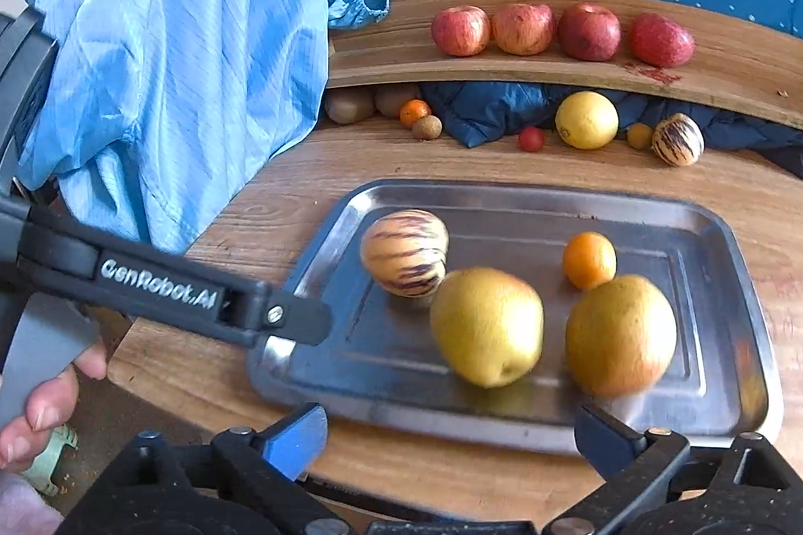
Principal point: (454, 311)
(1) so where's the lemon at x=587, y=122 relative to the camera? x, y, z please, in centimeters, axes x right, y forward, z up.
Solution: (11.7, 32.3, 16.0)
